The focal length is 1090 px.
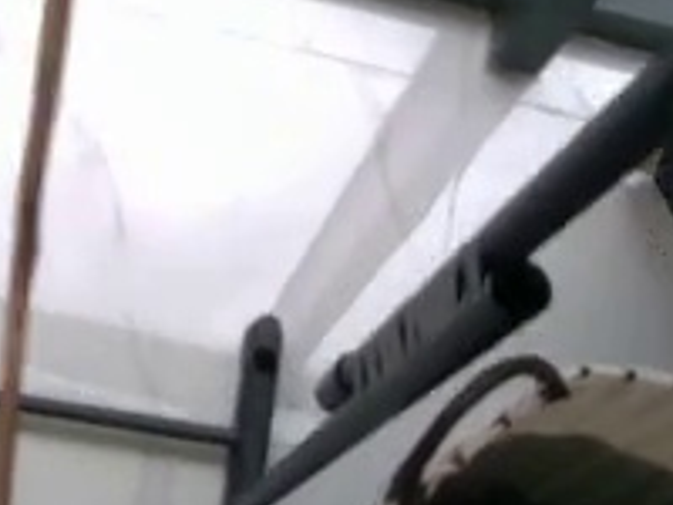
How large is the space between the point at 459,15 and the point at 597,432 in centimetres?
72.9

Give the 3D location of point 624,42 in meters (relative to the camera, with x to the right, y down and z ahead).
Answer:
(0.370, -0.278, 1.481)

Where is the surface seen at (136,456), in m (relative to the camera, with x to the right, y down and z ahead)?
(-0.210, 0.211, 1.133)

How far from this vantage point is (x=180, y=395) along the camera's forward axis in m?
1.163

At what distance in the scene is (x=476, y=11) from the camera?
146.7 centimetres

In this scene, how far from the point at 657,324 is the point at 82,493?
703 millimetres

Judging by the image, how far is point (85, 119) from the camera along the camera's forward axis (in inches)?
49.53

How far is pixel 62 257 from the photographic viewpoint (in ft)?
3.879

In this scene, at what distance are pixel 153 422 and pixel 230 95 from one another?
42.0 centimetres

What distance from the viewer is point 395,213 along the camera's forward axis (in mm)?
1324

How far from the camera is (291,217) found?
1284mm

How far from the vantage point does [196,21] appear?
1357 mm

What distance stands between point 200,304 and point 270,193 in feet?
0.550

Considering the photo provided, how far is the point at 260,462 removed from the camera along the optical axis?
1.134 meters

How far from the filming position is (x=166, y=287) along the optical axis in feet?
3.959

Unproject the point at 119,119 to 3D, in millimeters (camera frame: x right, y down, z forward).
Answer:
(-260, -159, 1271)

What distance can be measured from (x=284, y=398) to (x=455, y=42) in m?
0.541
